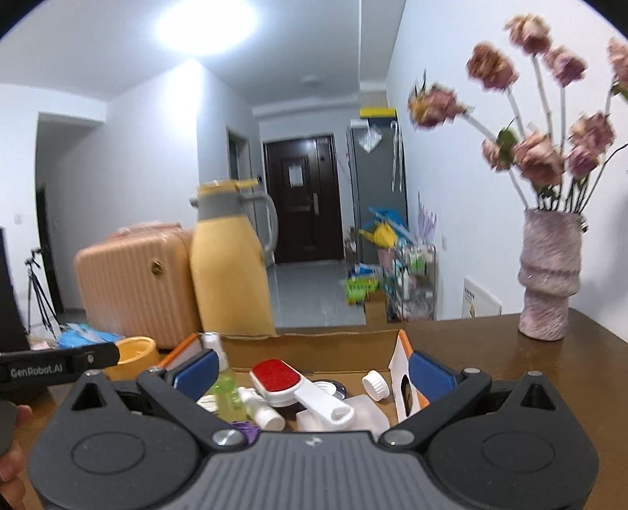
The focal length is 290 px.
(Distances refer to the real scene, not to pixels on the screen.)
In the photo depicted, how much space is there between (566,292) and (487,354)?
18.8cm

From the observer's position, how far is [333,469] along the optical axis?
0.05 metres

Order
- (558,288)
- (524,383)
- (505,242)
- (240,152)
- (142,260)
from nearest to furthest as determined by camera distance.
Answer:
(524,383)
(558,288)
(142,260)
(505,242)
(240,152)

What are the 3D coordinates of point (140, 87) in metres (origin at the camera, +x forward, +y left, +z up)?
(2.298, 1.968, 2.212)

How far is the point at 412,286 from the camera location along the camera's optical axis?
2.03 m

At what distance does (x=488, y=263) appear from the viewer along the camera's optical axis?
44.11 inches

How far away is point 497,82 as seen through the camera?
269 millimetres

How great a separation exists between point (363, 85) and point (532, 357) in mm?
3776

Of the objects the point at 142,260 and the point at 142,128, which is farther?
the point at 142,128

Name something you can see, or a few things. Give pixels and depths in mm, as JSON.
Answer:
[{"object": "white cap", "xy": [376, 387], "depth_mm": 343}, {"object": "white handle", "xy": [322, 403], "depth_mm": 277}, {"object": "small white bottle", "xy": [261, 408], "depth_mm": 324}, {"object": "green spray bottle", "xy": [228, 396], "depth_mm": 313}, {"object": "brown table", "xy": [510, 373], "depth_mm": 363}]

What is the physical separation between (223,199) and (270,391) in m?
0.33

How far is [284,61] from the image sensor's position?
8.553 feet

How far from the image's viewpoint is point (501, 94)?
726mm

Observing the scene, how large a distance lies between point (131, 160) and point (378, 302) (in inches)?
114.99

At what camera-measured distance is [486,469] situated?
4.1 centimetres

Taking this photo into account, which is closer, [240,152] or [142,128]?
[142,128]

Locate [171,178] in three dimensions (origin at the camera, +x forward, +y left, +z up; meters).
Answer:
(2.554, 1.446, 1.058)

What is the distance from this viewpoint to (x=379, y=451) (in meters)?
0.05
